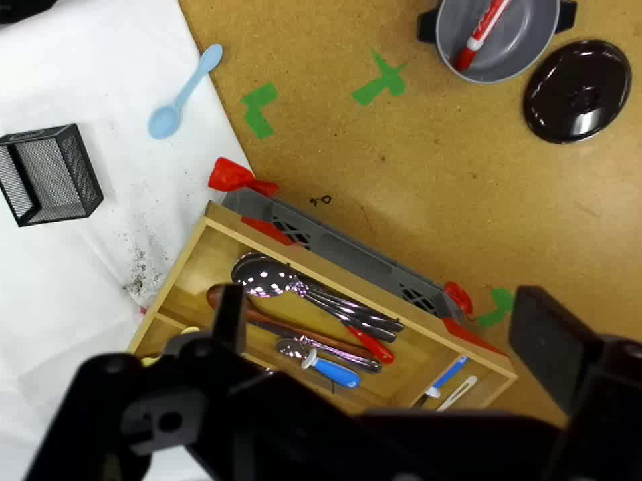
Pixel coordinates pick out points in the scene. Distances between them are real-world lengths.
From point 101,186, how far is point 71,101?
11.9 cm

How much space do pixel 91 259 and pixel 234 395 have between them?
715 mm

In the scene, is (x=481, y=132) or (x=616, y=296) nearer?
(x=481, y=132)

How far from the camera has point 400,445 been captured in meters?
0.085

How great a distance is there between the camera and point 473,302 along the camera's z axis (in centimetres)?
77.2

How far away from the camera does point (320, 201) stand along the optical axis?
69.2 cm

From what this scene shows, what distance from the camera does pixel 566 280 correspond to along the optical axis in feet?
2.470

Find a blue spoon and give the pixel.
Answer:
(181,97)

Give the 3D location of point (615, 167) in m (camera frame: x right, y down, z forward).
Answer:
(0.388, -0.097, 0.675)

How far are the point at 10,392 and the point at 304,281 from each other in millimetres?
648

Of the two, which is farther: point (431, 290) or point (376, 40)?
point (431, 290)

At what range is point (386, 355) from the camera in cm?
63.8

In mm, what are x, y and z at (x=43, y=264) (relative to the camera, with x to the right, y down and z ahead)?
(-424, 36, 727)

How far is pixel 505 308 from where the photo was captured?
0.777 metres

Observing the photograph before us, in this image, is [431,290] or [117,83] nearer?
[117,83]

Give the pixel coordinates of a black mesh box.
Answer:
(45,175)

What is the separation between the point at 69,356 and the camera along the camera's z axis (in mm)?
810

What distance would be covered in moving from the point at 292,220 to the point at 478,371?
0.297 metres

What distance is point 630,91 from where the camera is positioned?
0.629 metres
